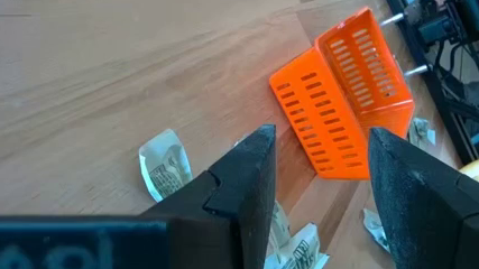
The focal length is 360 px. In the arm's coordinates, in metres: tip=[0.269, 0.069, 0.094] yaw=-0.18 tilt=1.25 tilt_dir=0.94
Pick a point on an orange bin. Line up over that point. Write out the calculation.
Orange bin: pixel (362, 107)
Going straight down, the gripper lands at: (130, 217)
Error right in the picture ≈ 0.215 m
Error up in the picture ≈ 0.172 m
Picture right, in the arm's axes = (cos(yaw), sin(yaw)) = (cos(-0.18), sin(-0.18)) = (0.984, -0.179)
Picture up, in the arm's axes = (-sin(yaw), cos(yaw)) = (0.179, 0.984)
Move = error right × picture right + error up × picture up = 0.215 × (0.984, -0.179) + 0.172 × (0.179, 0.984) = (0.242, 0.131) m
New position = tip + move = (0.269, 0.069) + (0.242, 0.131) = (0.511, 0.200) m
Length of the move = √(0.242² + 0.131²) = 0.275 m
Lined up to begin with (within 0.02 m)? 0.275 ≥ 0.02, so no
